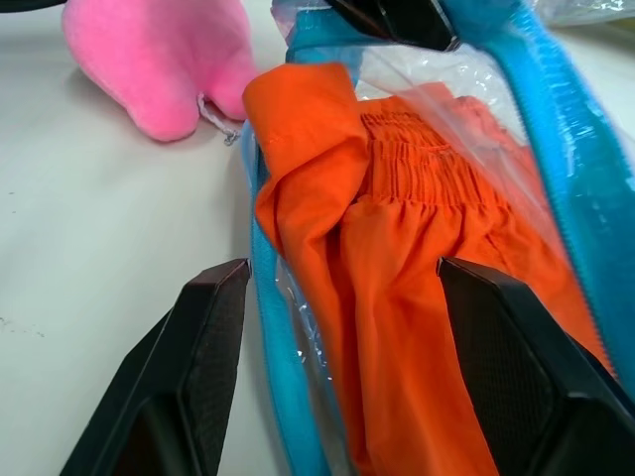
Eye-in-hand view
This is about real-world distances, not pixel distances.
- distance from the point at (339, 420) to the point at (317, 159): 8 cm
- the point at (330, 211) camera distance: 13 cm
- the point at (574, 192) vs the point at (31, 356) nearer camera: The point at (574, 192)
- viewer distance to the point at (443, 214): 15 cm
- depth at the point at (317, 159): 13 cm
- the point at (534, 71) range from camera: 11 cm
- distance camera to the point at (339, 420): 12 cm
